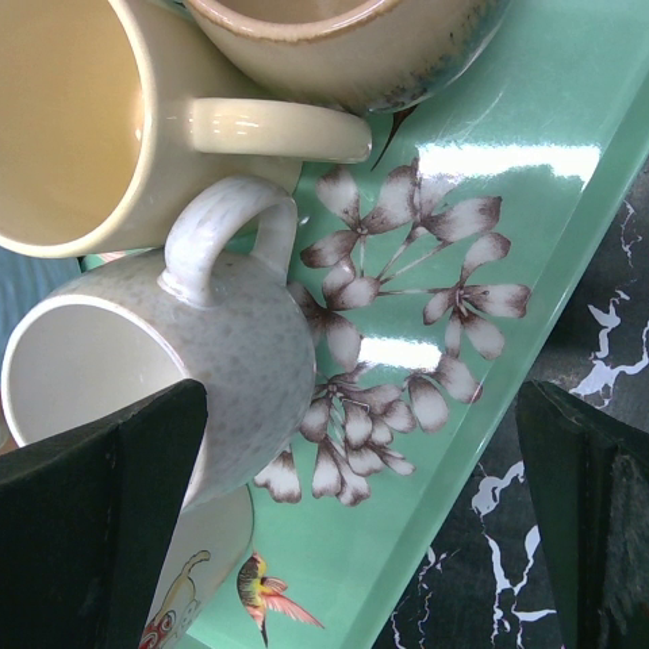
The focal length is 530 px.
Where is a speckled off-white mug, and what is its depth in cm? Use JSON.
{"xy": [158, 365], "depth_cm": 22.5}
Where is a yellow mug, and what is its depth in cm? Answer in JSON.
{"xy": [37, 122], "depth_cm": 18.0}
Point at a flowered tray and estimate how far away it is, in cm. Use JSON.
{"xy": [578, 162], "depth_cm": 19.6}
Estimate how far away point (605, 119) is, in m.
0.191
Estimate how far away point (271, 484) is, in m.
0.262
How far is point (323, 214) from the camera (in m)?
0.223
